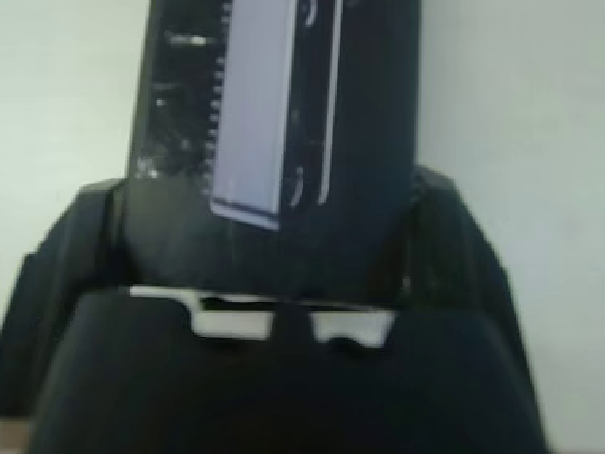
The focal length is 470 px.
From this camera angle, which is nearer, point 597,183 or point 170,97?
point 170,97

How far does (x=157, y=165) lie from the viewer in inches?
3.27

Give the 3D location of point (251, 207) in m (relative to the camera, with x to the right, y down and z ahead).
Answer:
(-0.009, -0.004, 0.084)

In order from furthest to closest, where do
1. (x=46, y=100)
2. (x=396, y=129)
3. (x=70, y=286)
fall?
(x=46, y=100), (x=396, y=129), (x=70, y=286)

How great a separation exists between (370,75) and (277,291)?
1.74 inches

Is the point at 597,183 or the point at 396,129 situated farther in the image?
the point at 597,183

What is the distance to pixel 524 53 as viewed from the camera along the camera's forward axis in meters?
0.147

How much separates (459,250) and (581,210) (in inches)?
3.13

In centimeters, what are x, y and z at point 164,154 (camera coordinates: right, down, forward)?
(-2.5, -1.3, 8.3)

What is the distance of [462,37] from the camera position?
0.147 m

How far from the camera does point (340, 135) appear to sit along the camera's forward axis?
88mm

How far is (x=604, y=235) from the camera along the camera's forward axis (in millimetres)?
142

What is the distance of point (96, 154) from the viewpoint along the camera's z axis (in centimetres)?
12.9

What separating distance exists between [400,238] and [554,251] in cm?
7.3

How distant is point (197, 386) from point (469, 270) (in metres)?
0.051

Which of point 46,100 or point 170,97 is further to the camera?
point 46,100

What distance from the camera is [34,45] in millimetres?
132

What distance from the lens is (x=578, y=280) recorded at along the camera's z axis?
14.0 centimetres

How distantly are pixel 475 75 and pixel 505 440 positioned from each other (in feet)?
0.398

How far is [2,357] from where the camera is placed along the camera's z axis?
60mm

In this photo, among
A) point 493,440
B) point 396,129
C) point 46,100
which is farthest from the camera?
point 46,100

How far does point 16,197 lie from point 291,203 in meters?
0.089

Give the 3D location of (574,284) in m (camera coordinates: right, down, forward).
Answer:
(0.075, 0.016, 0.140)
